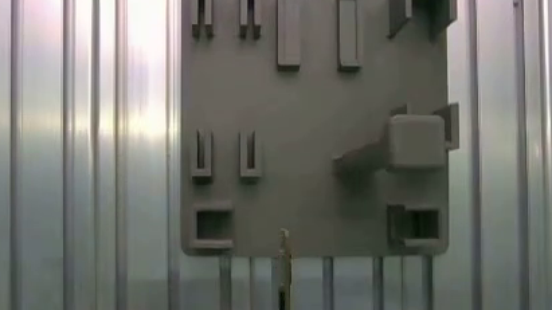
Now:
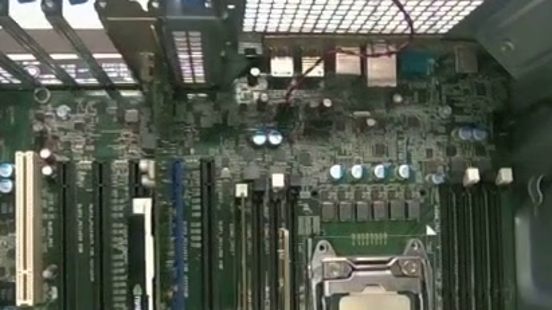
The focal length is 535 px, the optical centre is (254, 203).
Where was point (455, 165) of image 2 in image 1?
out of view
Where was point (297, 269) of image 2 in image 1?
out of view
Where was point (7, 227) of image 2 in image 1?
out of view
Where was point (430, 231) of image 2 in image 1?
out of view
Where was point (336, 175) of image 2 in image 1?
out of view
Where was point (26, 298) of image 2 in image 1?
out of view
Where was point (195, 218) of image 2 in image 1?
out of view
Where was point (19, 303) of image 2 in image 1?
out of view
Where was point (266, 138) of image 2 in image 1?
out of view
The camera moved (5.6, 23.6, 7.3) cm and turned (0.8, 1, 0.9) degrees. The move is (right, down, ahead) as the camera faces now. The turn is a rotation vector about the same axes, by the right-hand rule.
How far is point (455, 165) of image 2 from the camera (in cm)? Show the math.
In image 1: out of view, so can't triangulate
Estimated depth ≈ 32.2 cm
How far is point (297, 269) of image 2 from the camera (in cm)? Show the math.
In image 1: out of view, so can't triangulate
Estimated depth ≈ 31.5 cm
